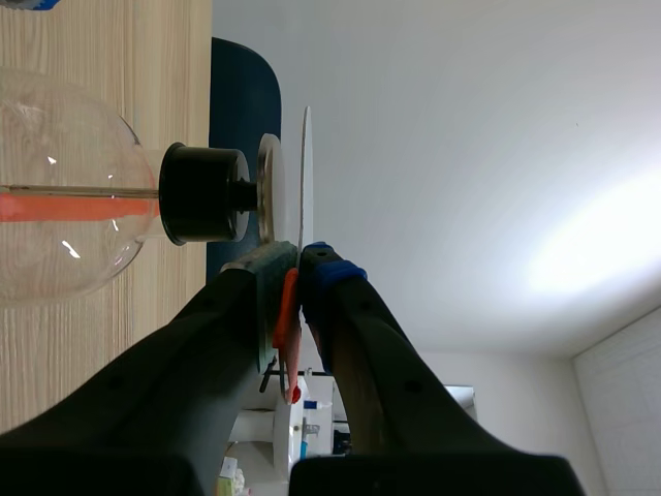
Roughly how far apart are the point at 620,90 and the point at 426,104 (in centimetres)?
49.0

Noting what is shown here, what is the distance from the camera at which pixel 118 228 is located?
146mm

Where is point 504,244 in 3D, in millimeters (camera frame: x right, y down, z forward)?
(654, -5, 1570)

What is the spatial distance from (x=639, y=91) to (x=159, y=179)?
1.27m

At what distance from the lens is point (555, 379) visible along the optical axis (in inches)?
94.58

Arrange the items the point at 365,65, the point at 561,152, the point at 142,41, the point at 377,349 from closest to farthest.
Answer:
1. the point at 377,349
2. the point at 142,41
3. the point at 365,65
4. the point at 561,152

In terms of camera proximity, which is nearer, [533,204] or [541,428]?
[533,204]

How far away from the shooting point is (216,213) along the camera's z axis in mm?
144

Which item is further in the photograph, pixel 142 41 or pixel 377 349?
pixel 142 41

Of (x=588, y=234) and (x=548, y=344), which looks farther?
(x=548, y=344)

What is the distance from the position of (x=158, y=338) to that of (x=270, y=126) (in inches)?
23.34

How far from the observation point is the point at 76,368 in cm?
28.1

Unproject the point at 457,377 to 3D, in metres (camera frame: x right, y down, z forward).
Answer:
(0.731, 0.803, 2.447)

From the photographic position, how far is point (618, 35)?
917 mm

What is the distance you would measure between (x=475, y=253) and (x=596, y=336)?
112.0 cm

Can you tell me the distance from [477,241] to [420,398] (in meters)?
1.60

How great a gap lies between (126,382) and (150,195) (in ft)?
0.30

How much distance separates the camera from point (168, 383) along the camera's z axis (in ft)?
0.22

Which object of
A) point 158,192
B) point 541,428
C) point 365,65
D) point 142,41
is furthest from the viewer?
point 541,428

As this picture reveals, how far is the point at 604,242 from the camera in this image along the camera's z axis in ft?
4.99

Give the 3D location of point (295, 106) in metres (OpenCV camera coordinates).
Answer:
(-0.114, -0.387, 1.128)

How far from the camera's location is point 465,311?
2.05m

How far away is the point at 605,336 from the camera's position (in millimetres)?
2173
